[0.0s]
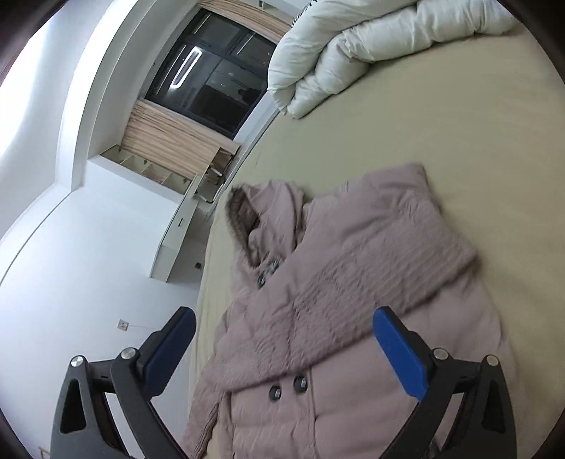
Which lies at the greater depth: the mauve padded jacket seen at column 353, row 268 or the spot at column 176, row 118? the spot at column 176, row 118
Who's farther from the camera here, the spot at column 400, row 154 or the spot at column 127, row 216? the spot at column 127, row 216
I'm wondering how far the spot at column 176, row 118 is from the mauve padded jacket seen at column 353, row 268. approx. 3.07 m
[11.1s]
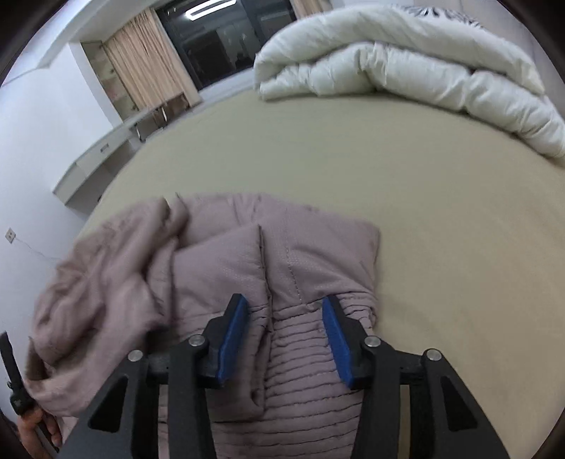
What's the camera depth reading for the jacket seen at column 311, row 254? approx. 0.13 m
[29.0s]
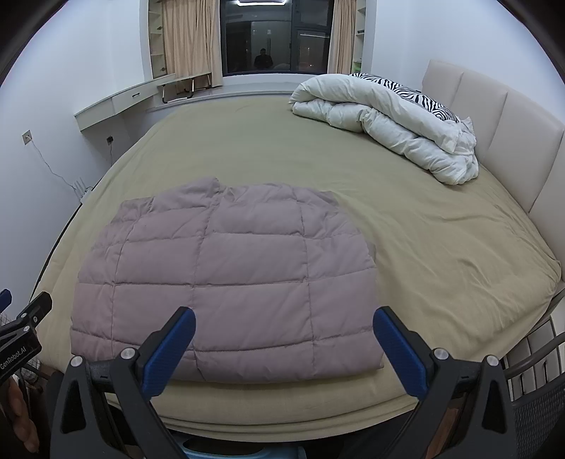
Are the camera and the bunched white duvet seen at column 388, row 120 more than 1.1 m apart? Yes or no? no
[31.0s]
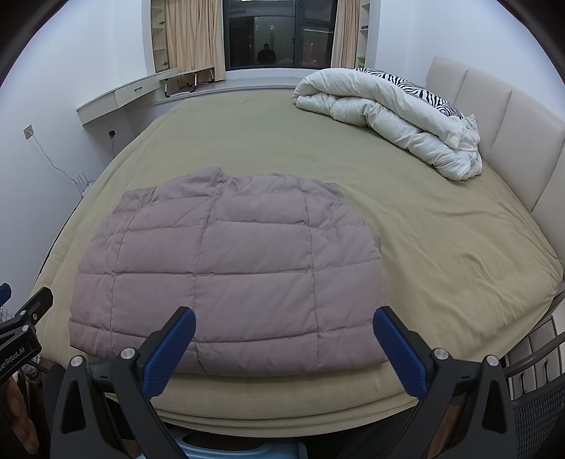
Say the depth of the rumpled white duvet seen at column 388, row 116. approx. 0.72 m
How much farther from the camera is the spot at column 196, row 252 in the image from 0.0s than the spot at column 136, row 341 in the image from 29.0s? 2.29 m
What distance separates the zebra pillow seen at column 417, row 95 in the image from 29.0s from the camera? approx. 0.67 m
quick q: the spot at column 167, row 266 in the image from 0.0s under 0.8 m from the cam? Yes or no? no
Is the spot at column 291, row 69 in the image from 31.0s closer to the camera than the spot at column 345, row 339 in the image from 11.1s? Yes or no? no
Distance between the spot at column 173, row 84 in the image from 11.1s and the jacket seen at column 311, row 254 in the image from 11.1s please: approx. 2.97 m
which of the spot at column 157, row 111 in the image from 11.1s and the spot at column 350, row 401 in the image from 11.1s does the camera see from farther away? the spot at column 157, row 111 in the image from 11.1s
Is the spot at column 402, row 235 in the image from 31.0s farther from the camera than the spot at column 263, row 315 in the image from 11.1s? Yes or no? yes
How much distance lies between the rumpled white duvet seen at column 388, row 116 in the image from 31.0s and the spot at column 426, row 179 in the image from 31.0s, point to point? approx. 0.36 m
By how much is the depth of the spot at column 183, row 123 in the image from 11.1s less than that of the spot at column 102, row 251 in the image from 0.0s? 0.61 m
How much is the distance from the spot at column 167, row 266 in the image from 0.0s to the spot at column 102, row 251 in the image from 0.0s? approx. 0.75 m
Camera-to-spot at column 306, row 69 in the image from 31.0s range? approx. 2.35 m
